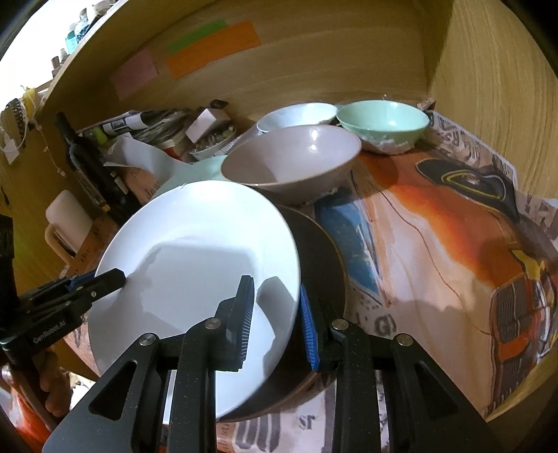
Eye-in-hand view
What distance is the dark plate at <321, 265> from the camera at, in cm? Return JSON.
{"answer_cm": 13.8}
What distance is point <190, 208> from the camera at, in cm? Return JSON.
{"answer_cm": 18.0}
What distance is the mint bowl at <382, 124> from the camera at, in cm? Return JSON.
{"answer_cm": 30.3}
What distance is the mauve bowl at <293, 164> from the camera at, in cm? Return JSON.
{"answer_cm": 28.4}
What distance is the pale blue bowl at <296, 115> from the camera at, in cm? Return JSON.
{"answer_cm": 37.9}
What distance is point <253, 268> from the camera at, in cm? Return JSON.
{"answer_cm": 14.0}
